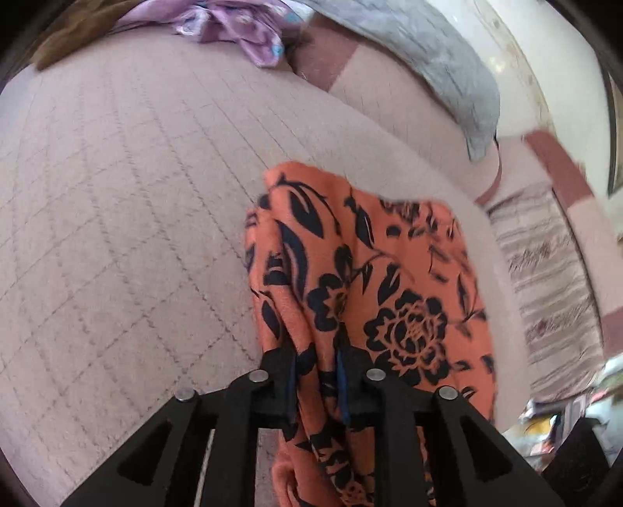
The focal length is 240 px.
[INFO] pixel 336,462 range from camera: 7.1 centimetres
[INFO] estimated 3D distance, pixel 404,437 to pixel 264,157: 18.7 centimetres
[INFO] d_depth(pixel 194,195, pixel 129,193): 2.4 centimetres
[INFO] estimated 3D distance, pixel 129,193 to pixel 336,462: 16.2 centimetres
